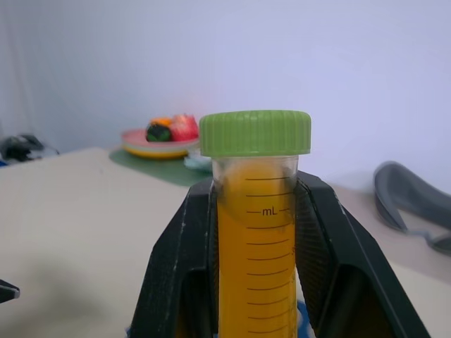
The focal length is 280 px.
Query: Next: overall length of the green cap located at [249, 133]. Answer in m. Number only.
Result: 0.033
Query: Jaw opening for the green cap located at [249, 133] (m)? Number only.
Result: 0.012
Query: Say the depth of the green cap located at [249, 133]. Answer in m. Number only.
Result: 0.076
